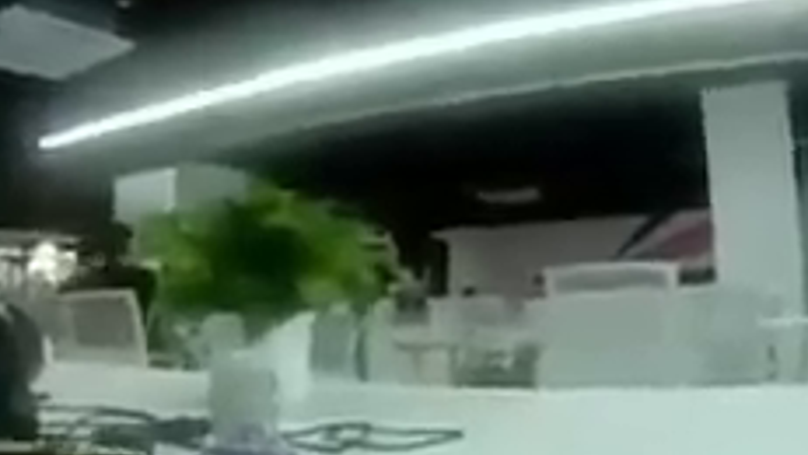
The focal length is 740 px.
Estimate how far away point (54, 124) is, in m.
5.040
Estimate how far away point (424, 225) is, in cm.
523.0
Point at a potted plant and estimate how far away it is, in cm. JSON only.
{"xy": [257, 260], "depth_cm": 96.2}
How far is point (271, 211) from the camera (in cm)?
96.3
